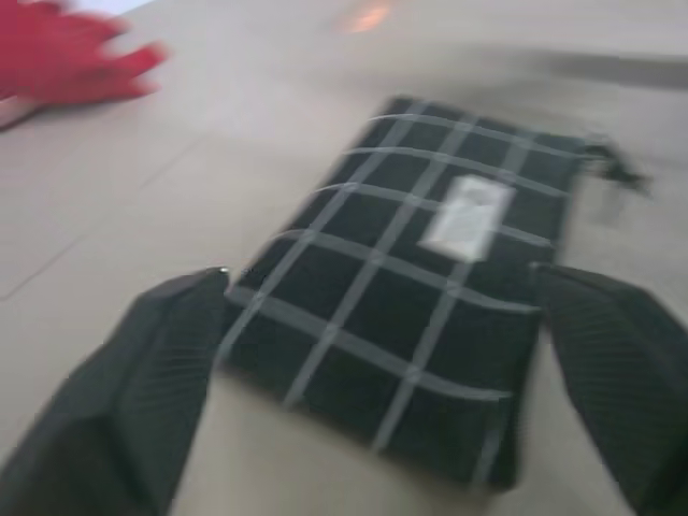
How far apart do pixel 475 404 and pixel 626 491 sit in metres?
0.071

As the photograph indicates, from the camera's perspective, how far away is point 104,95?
371 mm

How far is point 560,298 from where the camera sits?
8.8 centimetres

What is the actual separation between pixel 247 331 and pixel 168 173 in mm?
178

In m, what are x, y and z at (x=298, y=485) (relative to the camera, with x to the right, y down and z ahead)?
(-0.015, 0.074, 0.136)

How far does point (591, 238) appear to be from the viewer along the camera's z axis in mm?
201

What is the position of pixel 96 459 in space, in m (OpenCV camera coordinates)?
(-0.035, 0.028, 0.058)

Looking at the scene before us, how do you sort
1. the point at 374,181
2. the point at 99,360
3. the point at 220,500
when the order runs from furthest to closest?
1. the point at 374,181
2. the point at 220,500
3. the point at 99,360

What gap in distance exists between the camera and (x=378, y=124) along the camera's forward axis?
274 mm

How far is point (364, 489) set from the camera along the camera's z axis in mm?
133

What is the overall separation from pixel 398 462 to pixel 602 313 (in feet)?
0.288

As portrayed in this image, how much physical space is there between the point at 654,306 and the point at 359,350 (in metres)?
0.103

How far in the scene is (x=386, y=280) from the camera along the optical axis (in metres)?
0.180

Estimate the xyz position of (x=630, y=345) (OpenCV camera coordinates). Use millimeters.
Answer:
(46, 14, 67)

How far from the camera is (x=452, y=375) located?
0.147m

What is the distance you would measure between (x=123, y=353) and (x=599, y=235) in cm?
21.0

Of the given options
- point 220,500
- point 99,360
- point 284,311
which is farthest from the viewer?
point 284,311

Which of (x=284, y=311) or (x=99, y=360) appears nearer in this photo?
(x=99, y=360)

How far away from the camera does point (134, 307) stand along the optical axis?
0.239 feet

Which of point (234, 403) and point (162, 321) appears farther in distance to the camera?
point (234, 403)

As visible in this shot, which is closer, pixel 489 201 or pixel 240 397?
pixel 240 397

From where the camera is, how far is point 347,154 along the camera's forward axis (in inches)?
10.12

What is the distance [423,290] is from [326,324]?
4.2 centimetres
